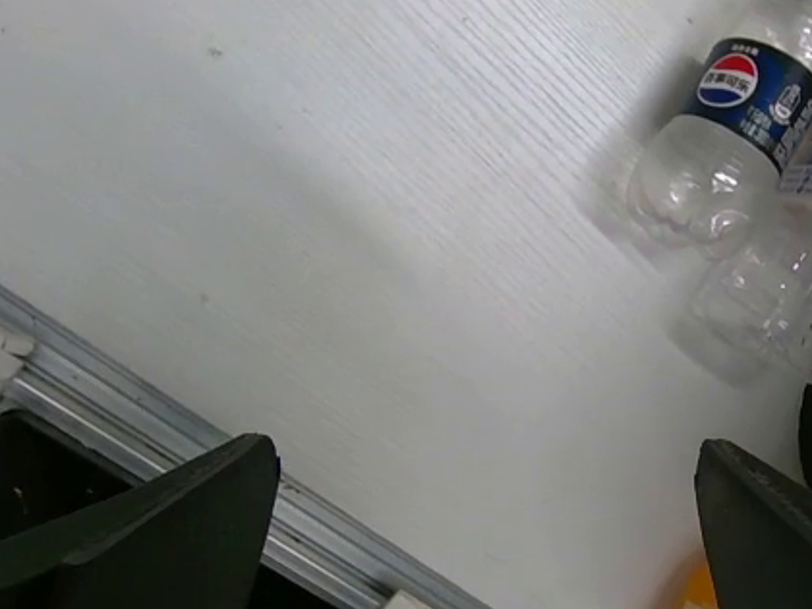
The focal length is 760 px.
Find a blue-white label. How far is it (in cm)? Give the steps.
Location: (758, 91)
Endpoints: (706, 67), (807, 128)
Apparent span = sqrt((807 - 706)^2 + (128 - 67)^2) = 118 px
Physical span: about 5.2 cm
Depth = focal length * physical span / apparent span = 760 * 5.2 / 118 = 33.5 cm
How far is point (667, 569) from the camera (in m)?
0.438
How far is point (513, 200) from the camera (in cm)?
36.2
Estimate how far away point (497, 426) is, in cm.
39.0
